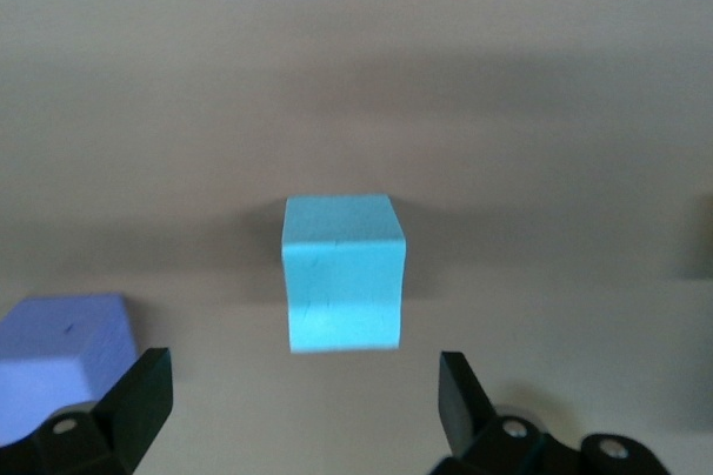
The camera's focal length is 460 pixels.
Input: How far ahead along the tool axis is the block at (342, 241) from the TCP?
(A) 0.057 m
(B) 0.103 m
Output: A
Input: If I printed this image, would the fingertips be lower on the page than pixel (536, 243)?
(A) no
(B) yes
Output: B
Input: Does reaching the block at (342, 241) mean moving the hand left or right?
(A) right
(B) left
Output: A
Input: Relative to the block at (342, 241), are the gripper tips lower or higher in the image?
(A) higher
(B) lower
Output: B
